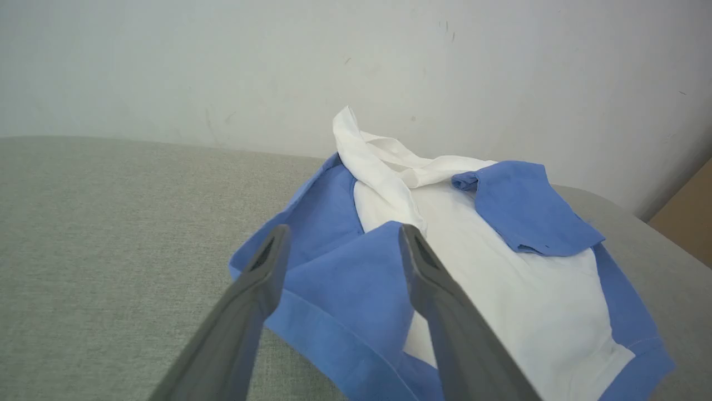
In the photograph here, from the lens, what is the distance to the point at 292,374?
15.5cm

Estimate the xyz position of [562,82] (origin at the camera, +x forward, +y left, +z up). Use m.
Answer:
(0.563, -0.440, 0.235)

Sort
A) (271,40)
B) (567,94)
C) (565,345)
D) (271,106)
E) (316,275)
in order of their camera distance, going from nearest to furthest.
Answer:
(316,275), (565,345), (271,40), (271,106), (567,94)

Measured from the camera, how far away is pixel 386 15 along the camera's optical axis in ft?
1.467

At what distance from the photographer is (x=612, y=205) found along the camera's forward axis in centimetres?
50.1

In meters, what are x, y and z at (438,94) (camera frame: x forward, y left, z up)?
(0.540, -0.167, 0.196)

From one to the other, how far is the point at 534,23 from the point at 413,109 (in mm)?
262

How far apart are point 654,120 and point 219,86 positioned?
3.342 ft

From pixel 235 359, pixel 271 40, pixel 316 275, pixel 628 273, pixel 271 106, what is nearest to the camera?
pixel 235 359

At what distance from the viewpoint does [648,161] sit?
0.746 m

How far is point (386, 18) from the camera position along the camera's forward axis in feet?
1.474

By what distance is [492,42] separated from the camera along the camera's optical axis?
0.495 metres

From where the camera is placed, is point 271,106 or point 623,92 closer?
point 271,106

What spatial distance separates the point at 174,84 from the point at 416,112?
0.443 meters

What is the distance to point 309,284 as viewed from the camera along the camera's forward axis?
160 mm

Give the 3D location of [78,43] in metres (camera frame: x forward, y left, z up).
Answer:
(0.402, 0.426, 0.235)

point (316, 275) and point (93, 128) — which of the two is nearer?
point (316, 275)

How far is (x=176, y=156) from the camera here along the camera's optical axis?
342 millimetres

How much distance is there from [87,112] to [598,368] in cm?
74.6

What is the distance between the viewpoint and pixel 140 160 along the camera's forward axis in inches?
12.51

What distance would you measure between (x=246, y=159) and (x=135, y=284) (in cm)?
21.9

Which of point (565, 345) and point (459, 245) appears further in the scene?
point (459, 245)

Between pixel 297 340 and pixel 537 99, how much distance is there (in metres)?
0.674
